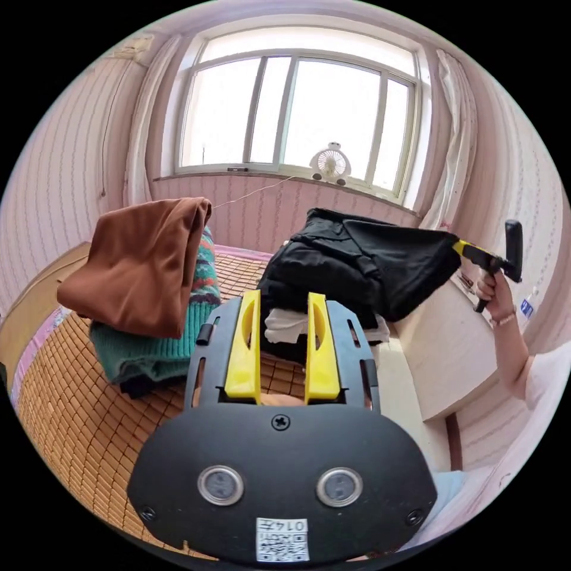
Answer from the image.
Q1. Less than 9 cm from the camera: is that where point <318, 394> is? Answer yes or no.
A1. yes

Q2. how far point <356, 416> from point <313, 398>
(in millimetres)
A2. 20 mm

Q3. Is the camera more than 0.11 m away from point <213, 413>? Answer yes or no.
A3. no

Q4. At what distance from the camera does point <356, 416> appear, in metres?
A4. 0.046 m

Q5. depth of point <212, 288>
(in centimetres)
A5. 27.7 cm

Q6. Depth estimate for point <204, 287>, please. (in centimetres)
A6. 27.1 cm

